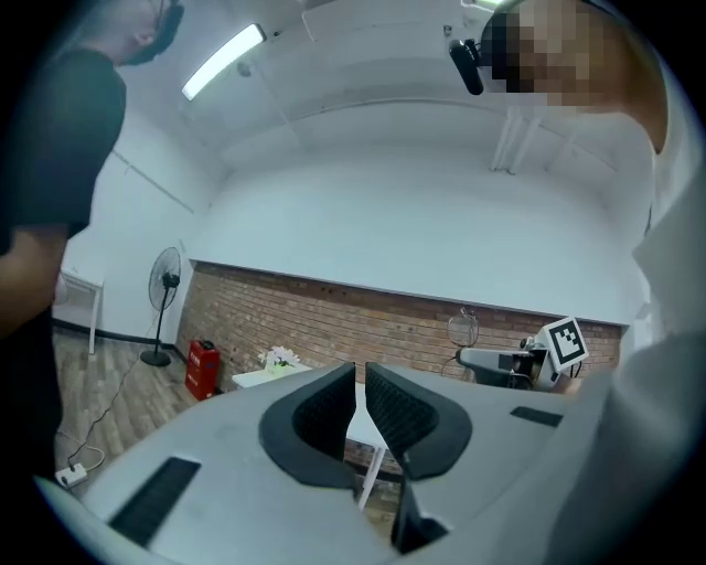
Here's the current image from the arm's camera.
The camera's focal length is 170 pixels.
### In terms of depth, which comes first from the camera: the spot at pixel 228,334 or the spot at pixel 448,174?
The spot at pixel 448,174

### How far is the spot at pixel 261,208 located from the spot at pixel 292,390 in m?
2.04 m

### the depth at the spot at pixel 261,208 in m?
1.62 m

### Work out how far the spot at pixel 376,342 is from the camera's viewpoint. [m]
1.12 m

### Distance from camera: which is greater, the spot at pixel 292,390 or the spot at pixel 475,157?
The spot at pixel 475,157

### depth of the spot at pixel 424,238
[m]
1.11 m

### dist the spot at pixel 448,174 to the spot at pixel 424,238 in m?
0.75 m

